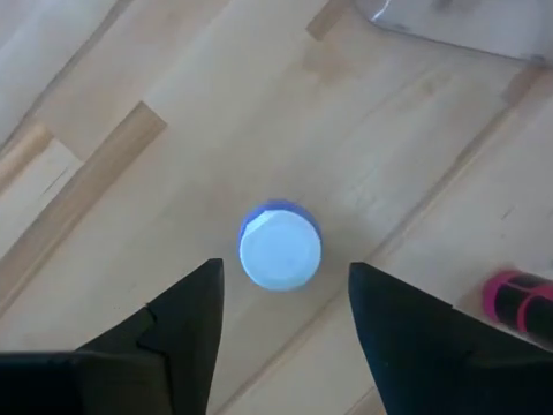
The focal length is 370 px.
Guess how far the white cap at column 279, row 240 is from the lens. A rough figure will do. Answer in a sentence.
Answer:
In this image, the depth of the white cap at column 279, row 240 is roughly 0.12 meters.
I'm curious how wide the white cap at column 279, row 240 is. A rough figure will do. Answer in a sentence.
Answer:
Width-wise, the white cap at column 279, row 240 comes in at 0.03 meters.
